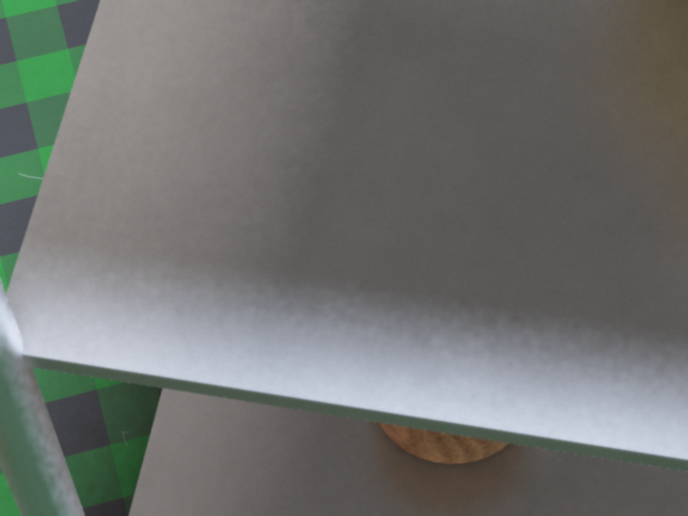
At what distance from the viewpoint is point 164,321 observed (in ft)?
1.430

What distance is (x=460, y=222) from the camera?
0.447 m

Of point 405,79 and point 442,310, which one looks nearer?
point 442,310

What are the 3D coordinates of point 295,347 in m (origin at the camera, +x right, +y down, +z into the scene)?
(-0.011, 0.020, 0.432)

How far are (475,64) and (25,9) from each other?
0.293 m

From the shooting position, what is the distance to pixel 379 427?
620mm

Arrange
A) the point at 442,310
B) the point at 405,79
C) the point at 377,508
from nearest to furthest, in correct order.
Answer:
the point at 442,310, the point at 405,79, the point at 377,508

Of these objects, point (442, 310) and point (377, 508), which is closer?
point (442, 310)

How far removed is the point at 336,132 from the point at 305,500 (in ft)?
0.594

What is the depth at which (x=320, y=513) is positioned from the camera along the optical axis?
0.605 m

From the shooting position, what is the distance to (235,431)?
0.620 m

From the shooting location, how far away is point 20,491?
482mm

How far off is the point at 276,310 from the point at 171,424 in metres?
0.195

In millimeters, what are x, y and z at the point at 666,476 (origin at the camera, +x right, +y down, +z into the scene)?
(101, 68, 608)

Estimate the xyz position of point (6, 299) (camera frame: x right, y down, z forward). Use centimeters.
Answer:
(-7.2, 0.9, 41.6)

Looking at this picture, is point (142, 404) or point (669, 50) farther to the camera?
point (142, 404)

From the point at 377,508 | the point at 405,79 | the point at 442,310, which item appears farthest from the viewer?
the point at 377,508

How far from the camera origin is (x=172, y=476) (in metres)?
0.613

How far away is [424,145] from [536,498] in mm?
184

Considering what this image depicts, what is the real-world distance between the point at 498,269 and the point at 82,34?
12.31 inches

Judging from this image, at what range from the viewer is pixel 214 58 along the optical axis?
1.552ft

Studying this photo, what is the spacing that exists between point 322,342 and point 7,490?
8.66 inches

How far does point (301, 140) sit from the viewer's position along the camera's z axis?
0.460 meters
